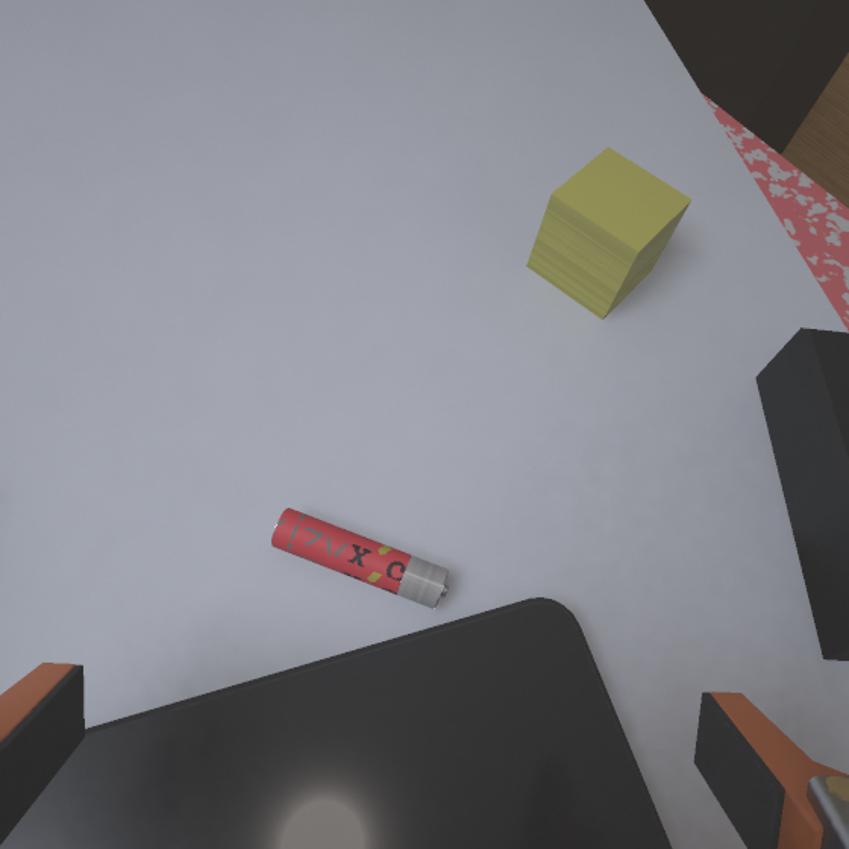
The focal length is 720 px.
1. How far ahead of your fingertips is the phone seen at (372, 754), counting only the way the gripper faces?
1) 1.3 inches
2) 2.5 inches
1)
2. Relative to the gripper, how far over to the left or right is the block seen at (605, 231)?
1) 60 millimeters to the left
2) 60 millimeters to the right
2)
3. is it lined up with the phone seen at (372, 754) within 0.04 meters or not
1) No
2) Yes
2)
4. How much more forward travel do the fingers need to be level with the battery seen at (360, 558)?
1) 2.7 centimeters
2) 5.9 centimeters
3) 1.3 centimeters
2)
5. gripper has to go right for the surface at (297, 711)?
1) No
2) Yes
1)
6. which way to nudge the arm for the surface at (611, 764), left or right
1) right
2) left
1)
